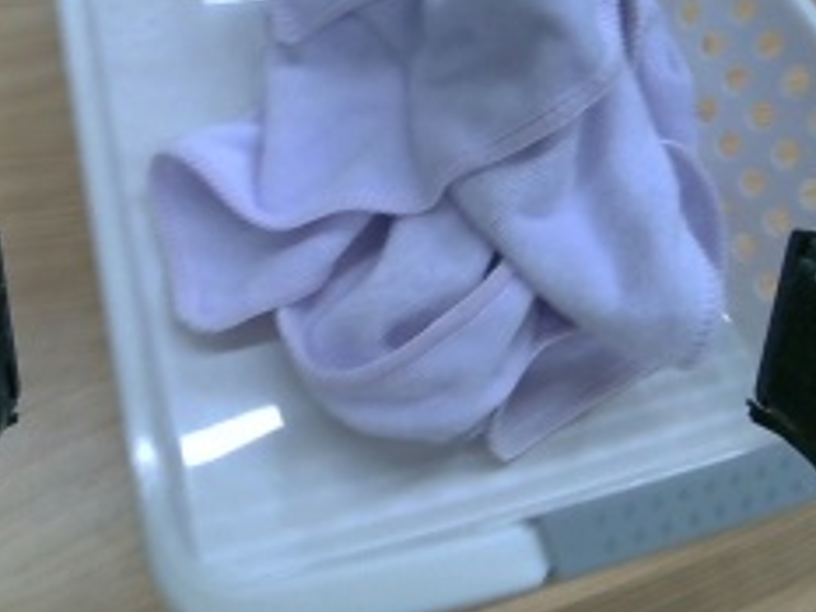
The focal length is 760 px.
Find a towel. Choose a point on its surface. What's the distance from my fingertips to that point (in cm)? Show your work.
Where the fingertips would meet: at (376, 255), depth ≈ 11.2 cm
Towel: at (450, 208), depth ≈ 21.2 cm
Ahead = object depth − fingertip depth = 21.2 − 11.2 = 10.0 cm
Right of the fingertips ≈ 2.9 cm
Down from the fingertips ≈ -1.1 cm
Total distance = √(ahead² + right² + down²) = √(10.0² + 2.9² + (-1.1)²) = 10.5 cm
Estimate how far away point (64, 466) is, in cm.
20.4
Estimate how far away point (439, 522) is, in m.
0.210
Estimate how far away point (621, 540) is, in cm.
13.4
